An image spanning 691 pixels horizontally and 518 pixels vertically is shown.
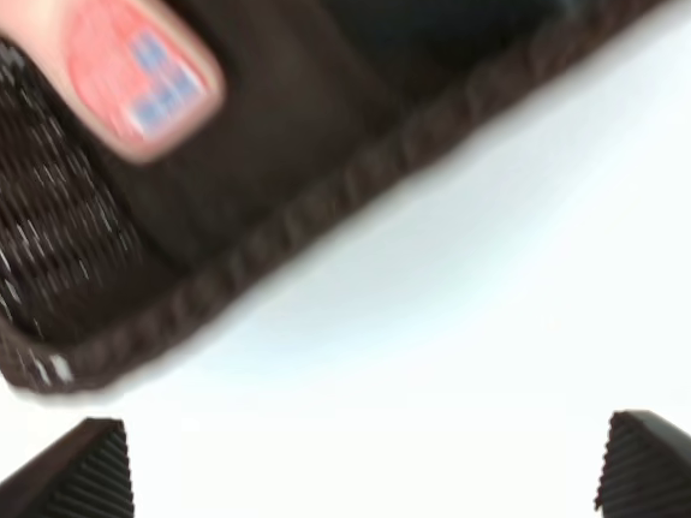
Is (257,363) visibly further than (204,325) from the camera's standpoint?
Yes

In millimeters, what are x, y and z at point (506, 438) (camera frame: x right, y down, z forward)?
(63, 71, 288)

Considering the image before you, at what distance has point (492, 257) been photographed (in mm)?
291

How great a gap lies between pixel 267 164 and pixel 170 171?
1.67 inches

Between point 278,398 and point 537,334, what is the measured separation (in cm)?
11.0

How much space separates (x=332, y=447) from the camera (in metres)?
0.303

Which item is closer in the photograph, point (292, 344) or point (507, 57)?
point (507, 57)

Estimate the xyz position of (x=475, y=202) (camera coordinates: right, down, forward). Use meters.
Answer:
(0.052, -0.023, 0.293)

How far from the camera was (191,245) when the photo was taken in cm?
31.0

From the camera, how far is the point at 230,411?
312 mm

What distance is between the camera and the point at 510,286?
0.949 ft

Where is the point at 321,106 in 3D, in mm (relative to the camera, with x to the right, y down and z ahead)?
(-10, -62, 296)

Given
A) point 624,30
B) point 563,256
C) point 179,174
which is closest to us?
point 624,30

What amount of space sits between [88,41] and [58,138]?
6.1 cm

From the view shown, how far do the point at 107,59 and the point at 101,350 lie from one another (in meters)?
0.107

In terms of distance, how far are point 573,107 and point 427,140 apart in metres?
0.113

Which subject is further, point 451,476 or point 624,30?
point 451,476

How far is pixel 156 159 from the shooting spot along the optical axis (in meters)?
0.309

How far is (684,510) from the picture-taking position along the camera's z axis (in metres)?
0.095

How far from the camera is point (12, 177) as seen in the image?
0.268 metres

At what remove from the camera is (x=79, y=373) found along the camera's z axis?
0.708 feet

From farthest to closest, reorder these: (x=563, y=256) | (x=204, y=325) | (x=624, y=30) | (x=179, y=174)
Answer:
(x=179, y=174), (x=563, y=256), (x=204, y=325), (x=624, y=30)

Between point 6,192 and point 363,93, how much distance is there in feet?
0.453
